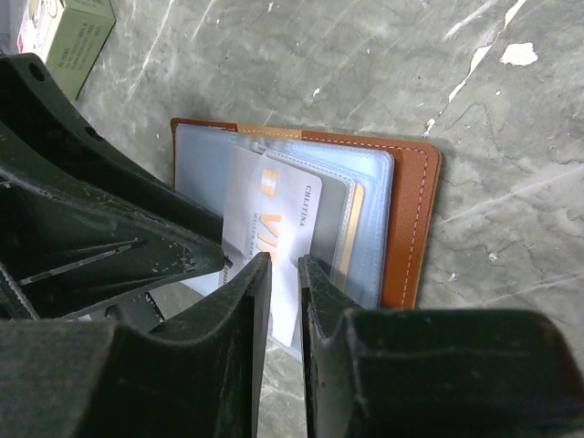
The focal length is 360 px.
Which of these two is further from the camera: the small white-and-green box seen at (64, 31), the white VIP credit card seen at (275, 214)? the small white-and-green box
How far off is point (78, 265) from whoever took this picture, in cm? ~15.5 centimeters
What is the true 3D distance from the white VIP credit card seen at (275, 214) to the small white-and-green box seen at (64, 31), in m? ~0.218 meters
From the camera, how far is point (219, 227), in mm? ~187 millimeters
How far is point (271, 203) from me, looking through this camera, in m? ~0.161 meters
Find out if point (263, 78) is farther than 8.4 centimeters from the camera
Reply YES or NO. YES
